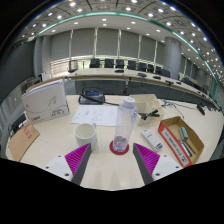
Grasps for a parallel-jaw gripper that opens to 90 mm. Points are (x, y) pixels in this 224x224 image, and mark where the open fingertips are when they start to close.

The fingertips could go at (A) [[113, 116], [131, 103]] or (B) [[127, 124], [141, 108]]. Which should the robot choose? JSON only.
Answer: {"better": "A", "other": "slips"}

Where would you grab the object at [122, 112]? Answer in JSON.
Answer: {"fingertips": [[114, 115], [135, 106]]}

